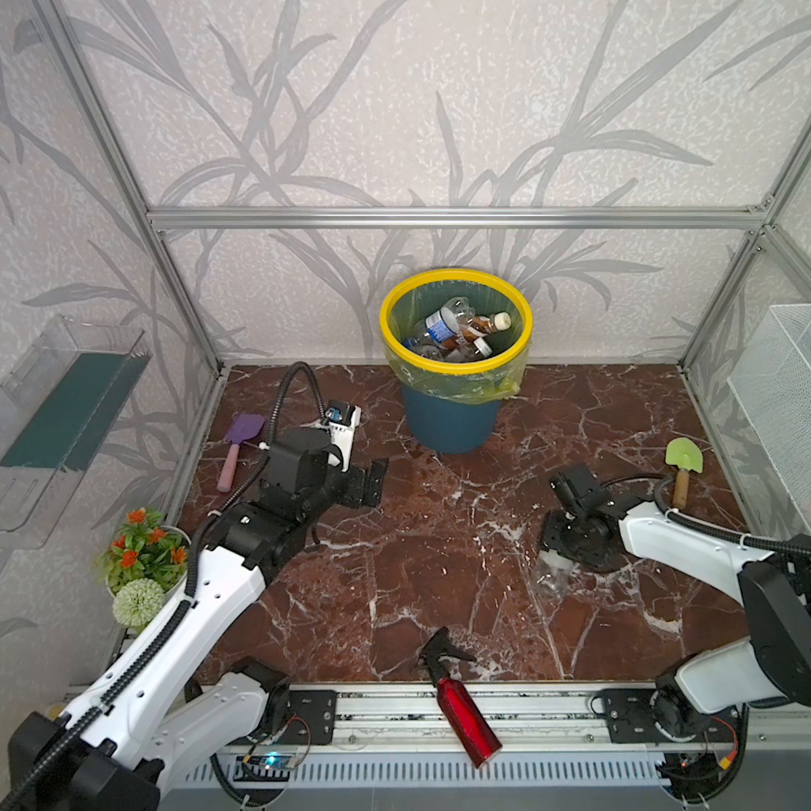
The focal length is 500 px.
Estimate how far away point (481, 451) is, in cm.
107.6
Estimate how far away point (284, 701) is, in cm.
67.3
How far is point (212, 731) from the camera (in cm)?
55.2
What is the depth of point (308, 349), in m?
1.258
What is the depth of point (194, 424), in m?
1.187
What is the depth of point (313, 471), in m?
0.575
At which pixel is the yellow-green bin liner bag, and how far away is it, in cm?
(461, 351), 99.2 cm
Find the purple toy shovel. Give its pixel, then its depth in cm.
(242, 426), 109.3 cm
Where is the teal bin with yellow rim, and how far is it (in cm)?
(455, 356), 99.8 cm
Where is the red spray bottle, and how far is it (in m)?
(438, 650), 0.801 m
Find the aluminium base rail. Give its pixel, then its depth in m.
(333, 718), 0.747 m
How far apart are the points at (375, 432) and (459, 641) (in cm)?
46.7
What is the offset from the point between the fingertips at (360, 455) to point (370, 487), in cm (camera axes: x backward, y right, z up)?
8.4, 2.6, -3.7
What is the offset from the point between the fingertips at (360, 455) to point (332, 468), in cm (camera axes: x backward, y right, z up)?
11.2, -2.1, -0.7
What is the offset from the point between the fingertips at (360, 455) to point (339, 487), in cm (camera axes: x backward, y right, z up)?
11.8, -1.1, -3.2
